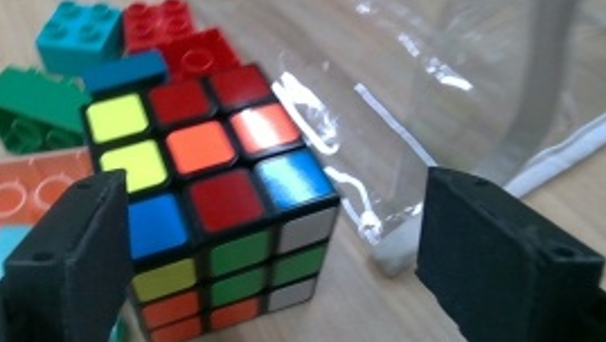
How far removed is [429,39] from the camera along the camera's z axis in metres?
0.26

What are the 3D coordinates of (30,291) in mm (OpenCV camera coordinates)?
(-35, 16, 59)

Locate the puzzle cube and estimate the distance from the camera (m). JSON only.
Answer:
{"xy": [212, 194], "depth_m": 0.119}

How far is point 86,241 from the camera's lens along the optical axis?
0.07 metres

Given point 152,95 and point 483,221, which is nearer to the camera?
point 483,221

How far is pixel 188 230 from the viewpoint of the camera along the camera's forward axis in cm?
11.3

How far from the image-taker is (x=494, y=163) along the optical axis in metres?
0.16

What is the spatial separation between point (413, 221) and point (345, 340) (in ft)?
0.15

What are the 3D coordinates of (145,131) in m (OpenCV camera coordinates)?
(-0.044, -0.011, 0.131)

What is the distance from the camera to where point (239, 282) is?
134mm

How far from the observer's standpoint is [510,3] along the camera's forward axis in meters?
0.28

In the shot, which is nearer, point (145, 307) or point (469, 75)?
point (145, 307)

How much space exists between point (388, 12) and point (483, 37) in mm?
49

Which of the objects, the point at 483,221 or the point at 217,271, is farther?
the point at 217,271

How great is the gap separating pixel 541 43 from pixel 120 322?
0.447ft

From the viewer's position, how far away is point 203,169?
12.5 centimetres

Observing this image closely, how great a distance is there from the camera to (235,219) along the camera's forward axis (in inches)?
4.56

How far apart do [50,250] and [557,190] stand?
0.642 feet
